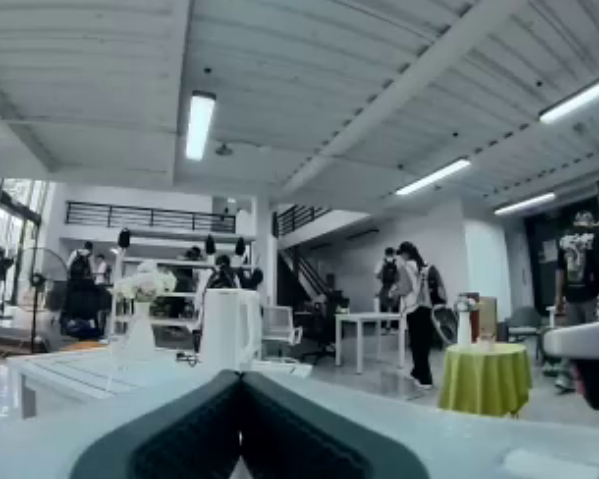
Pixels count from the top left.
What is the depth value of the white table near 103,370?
Somewhere near 70.3 cm.
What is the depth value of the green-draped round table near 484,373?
Somewhere near 163.5 cm.
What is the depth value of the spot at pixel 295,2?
Somewhere near 171.7 cm.
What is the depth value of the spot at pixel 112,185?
Somewhere near 393.5 cm.
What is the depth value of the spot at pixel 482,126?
Somewhere near 333.2 cm.
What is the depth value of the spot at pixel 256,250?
Somewhere near 457.3 cm.
